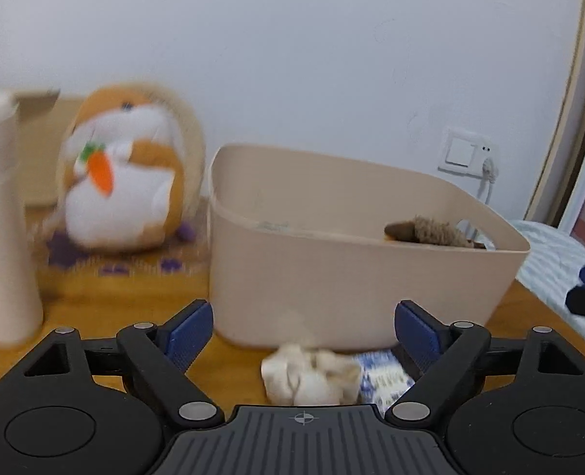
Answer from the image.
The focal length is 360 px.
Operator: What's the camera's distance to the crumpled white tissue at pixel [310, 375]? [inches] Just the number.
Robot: 8.5
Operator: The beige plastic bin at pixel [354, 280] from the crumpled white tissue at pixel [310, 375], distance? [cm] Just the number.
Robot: 7.2
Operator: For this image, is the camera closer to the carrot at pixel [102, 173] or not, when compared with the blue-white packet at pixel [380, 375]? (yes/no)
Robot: No
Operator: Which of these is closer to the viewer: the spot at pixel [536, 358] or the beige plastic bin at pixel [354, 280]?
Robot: spot at pixel [536, 358]
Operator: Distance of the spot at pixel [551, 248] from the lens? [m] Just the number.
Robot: 0.564
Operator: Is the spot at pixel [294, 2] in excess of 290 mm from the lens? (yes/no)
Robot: Yes
